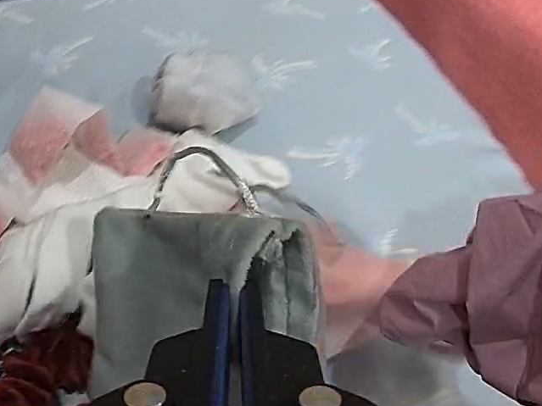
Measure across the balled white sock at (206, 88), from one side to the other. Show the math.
Physical size ~ 5.2 cm
Opposite edges: (202, 134), (210, 48)
Size in pixels = sqrt((210 - 202)**2 + (134 - 48)**2) = 86 px
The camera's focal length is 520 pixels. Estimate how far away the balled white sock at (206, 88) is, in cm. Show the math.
Distance = focal length * physical size / size in pixels = 520 * 5.2 / 86 = 31.4 cm
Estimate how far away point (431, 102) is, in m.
0.387
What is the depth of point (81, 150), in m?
0.262
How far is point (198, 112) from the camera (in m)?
0.297
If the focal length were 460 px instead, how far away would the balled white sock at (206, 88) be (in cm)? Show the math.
Distance = focal length * physical size / size in pixels = 460 * 5.2 / 86 = 27.8 cm
